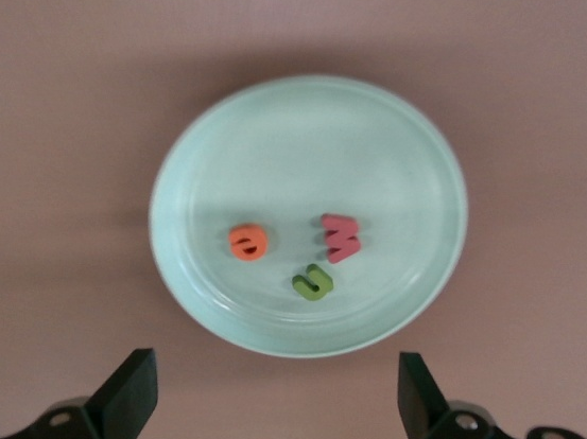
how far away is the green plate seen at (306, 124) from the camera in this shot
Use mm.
253mm
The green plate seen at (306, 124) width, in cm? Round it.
20cm
